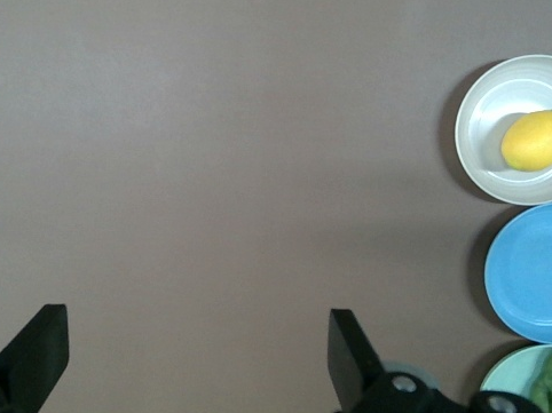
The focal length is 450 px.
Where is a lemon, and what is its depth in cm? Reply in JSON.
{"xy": [537, 140], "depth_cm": 53.1}
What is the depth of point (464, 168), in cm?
60.8
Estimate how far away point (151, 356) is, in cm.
65.3
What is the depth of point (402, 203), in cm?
61.7
